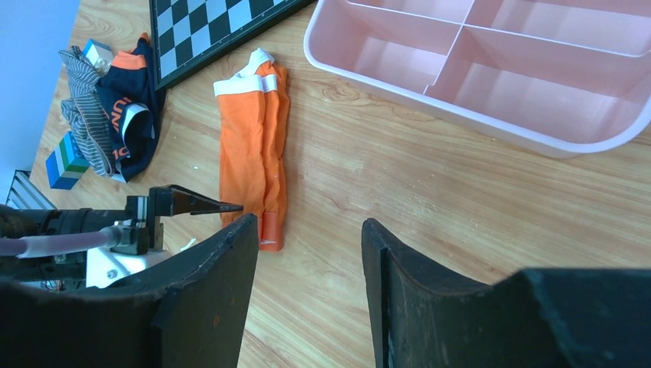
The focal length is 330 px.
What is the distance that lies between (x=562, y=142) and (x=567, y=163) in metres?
0.078

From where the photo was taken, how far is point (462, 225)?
0.282 metres

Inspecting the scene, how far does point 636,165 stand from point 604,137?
0.031 m

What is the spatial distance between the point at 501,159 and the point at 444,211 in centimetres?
6.3

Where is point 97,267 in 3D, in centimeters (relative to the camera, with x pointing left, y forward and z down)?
(13.7, 20.0, 5.3)

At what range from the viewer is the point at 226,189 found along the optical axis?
39.4 cm

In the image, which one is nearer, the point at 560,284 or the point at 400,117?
the point at 560,284

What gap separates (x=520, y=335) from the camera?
33 millimetres

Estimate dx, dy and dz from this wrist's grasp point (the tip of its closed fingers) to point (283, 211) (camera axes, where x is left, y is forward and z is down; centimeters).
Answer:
(3.7, 21.9, 1.5)

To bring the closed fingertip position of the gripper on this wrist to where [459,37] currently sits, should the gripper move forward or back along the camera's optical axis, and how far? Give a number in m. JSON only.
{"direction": "forward", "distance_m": 0.088}

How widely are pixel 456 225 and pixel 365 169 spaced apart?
100 mm

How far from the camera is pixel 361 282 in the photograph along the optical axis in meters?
0.321

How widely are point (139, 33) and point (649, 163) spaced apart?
690mm

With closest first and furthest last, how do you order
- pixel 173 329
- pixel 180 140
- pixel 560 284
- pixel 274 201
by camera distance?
pixel 560 284, pixel 173 329, pixel 274 201, pixel 180 140

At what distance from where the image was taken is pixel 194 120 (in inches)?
18.60

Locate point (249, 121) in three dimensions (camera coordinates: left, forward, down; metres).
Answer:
(0.082, 0.373, -0.069)

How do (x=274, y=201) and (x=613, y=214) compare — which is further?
(x=274, y=201)

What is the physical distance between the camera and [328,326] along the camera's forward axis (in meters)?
0.334

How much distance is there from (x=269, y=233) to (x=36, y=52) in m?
0.746

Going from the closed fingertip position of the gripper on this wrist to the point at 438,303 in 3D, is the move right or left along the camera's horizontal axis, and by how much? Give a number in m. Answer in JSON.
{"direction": "right", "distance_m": 0.023}

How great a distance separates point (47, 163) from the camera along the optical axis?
62.2 centimetres

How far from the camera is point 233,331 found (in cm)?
10.6

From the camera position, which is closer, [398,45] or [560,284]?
[560,284]

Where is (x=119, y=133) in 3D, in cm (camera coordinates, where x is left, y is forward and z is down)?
(30.0, 48.3, -7.3)

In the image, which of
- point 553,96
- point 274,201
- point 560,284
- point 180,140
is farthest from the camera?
point 180,140

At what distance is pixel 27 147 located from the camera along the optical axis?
76.4 centimetres

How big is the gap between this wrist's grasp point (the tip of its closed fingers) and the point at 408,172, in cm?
18.5
